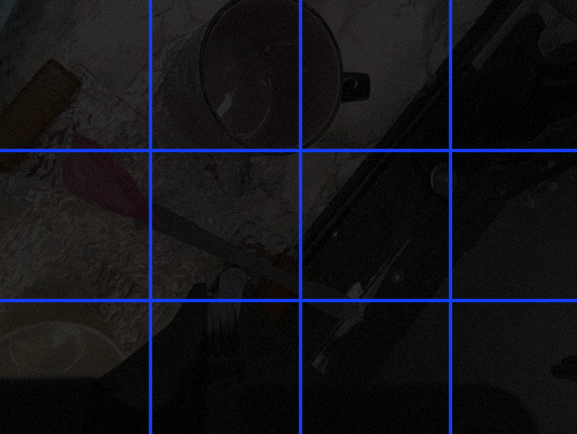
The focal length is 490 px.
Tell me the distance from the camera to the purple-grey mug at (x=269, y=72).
About 35.3 cm
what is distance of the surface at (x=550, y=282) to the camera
About 53.8 cm
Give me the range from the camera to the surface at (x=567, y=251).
About 54.6 cm
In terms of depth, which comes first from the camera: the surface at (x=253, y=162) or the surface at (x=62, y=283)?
The surface at (x=62, y=283)
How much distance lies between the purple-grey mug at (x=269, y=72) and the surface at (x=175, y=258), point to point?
About 15.4 cm
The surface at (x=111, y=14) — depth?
About 31.4 cm
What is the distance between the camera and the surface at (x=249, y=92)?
About 35.4 cm
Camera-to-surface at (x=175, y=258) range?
About 28.4 cm
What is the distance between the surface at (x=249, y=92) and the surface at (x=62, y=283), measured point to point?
About 18.5 cm
